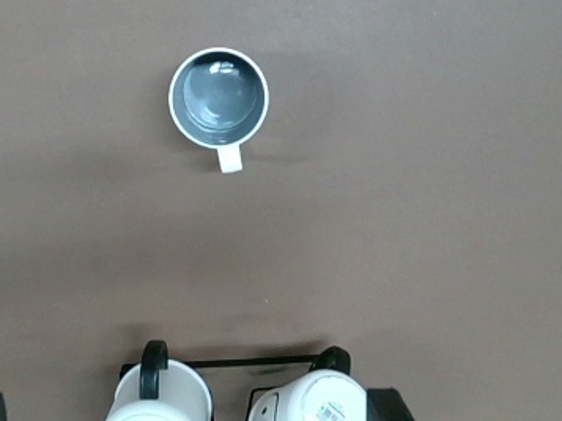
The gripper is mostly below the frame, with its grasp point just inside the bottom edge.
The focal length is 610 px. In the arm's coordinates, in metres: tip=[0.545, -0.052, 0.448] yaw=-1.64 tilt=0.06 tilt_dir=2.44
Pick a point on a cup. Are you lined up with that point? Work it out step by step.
Cup: pixel (218, 93)
Where the gripper would land: (227, 172)
Error right in the picture: about -0.009 m
Error up in the picture: about 0.070 m
Picture right, in the arm's axes = (cos(yaw), sin(yaw)) = (cos(-1.64), sin(-1.64)) = (-0.069, -0.998)
Picture up, in the arm's axes = (-sin(yaw), cos(yaw)) = (0.998, -0.069)
Move = error right * picture right + error up * picture up = -0.009 * (-0.069, -0.998) + 0.070 * (0.998, -0.069) = (0.070, 0.004) m
New position = tip + move = (0.545, -0.052) + (0.070, 0.004) = (0.615, -0.048) m
Length of the move = sqrt(0.070^2 + 0.004^2) = 0.070 m
Lined up (within 0.02 m)? 0.070 >= 0.02, so no
